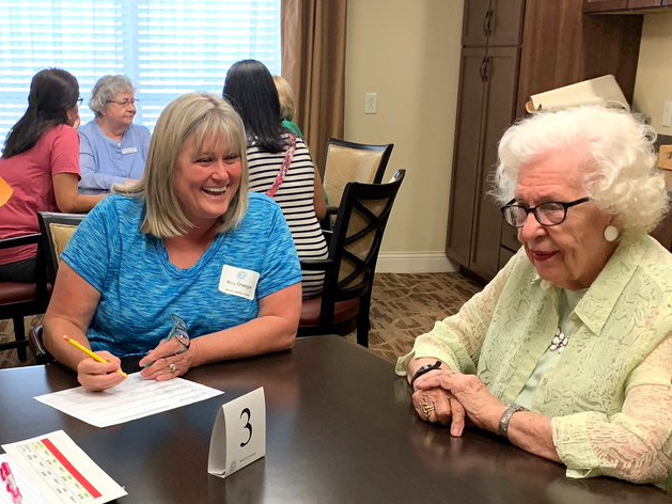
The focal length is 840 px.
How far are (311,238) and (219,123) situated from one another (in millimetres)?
1373

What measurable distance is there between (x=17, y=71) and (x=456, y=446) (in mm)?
4651

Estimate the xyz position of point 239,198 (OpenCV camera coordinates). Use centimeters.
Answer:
(-24, -13, 209)

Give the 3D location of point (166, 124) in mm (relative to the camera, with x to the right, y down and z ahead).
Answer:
(-420, -316, 2053)

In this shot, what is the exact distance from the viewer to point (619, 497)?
1.38 m

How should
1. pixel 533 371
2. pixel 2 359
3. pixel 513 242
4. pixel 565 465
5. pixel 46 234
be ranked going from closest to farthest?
pixel 565 465, pixel 533 371, pixel 46 234, pixel 2 359, pixel 513 242

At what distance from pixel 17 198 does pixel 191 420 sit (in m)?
2.38

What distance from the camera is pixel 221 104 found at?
2091 millimetres

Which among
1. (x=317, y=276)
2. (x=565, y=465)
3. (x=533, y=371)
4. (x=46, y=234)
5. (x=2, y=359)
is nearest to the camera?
(x=565, y=465)

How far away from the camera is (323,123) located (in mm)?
5666

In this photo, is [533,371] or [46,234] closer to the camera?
[533,371]

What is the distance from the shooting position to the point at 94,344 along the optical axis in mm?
2001

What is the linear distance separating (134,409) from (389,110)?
15.0ft

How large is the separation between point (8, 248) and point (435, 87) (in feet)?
11.6

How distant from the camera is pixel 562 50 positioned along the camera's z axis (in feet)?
16.4

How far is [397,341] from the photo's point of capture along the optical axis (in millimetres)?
4554

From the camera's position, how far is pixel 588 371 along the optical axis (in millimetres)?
1595

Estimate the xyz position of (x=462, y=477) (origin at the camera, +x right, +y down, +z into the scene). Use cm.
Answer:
(20, 37, 140)

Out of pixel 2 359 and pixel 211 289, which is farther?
pixel 2 359

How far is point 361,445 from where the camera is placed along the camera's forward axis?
1.49 meters

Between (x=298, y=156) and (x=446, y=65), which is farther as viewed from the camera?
(x=446, y=65)

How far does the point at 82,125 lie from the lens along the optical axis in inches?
198

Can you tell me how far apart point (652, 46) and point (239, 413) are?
4330mm
